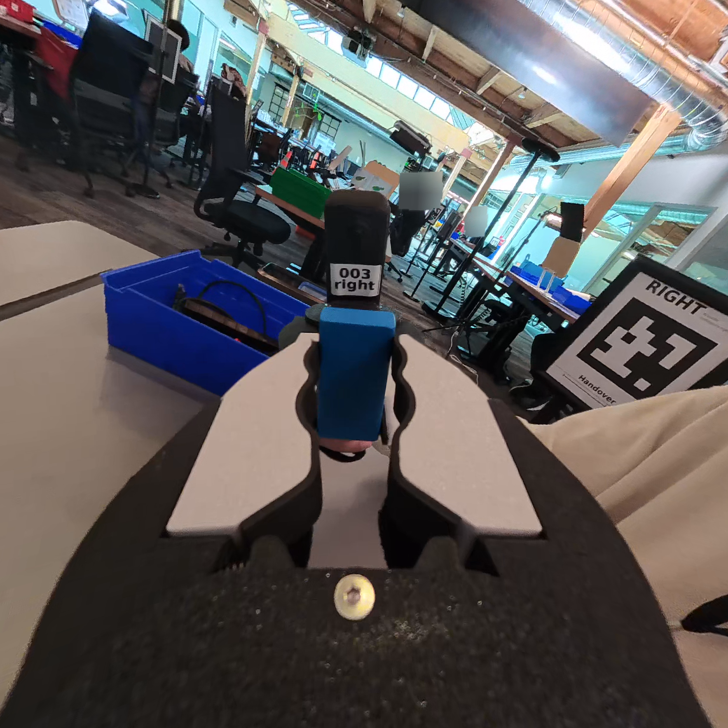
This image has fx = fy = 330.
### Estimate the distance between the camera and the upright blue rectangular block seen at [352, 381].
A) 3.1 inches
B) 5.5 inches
B) 5.5 inches

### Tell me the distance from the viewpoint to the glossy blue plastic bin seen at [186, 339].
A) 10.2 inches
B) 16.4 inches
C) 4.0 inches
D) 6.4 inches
B) 16.4 inches

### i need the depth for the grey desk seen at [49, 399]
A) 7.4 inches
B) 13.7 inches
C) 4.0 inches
B) 13.7 inches

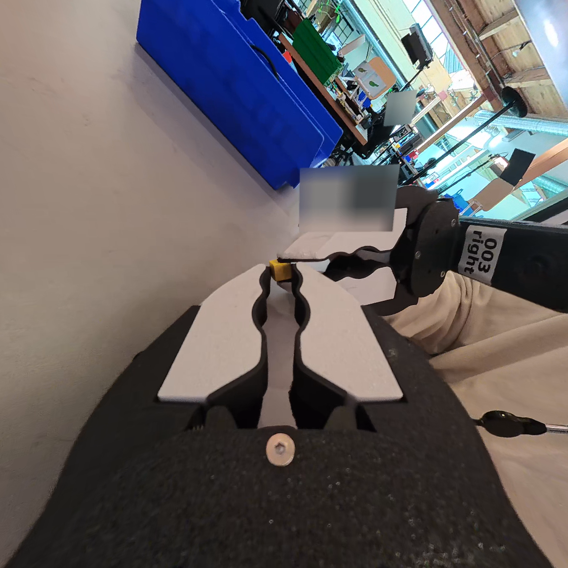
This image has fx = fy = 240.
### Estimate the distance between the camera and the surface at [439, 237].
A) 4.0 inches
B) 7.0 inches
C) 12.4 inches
B) 7.0 inches

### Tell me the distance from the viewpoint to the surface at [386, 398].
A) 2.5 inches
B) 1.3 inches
A) 2.5 inches

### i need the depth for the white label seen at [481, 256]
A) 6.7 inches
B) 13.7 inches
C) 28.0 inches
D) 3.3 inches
A) 6.7 inches

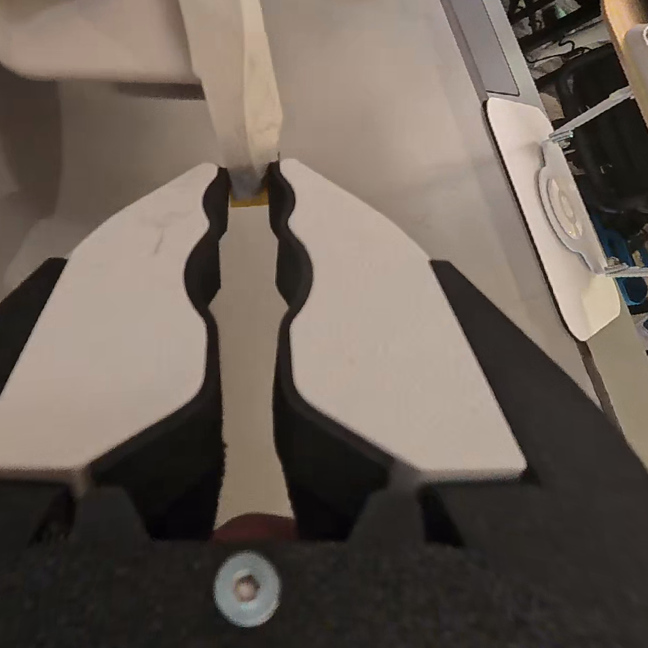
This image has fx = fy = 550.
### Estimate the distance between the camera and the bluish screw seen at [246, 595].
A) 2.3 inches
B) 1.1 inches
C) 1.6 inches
A) 2.3 inches

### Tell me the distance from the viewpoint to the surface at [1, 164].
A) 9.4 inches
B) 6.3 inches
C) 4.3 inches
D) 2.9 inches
B) 6.3 inches

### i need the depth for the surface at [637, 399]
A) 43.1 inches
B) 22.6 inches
B) 22.6 inches

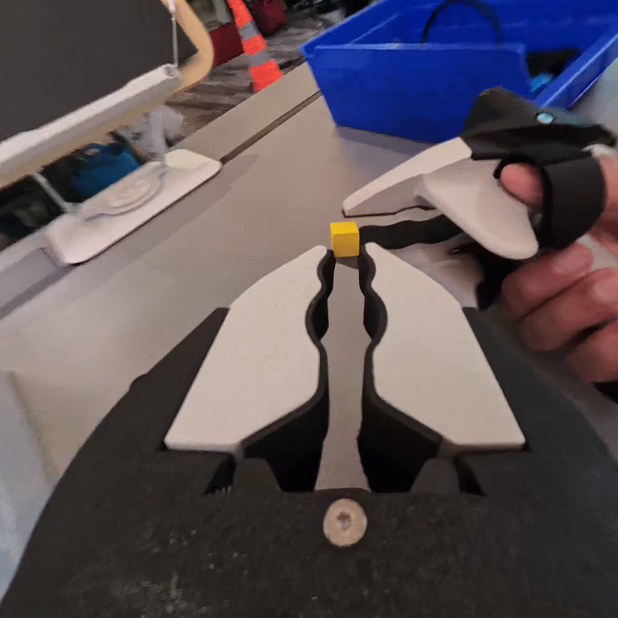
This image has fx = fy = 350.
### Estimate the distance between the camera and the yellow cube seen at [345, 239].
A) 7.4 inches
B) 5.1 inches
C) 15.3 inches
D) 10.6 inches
B) 5.1 inches

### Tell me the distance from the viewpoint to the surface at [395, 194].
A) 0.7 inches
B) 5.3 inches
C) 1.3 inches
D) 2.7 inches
B) 5.3 inches

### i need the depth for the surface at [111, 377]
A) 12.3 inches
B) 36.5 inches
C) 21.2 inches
A) 12.3 inches

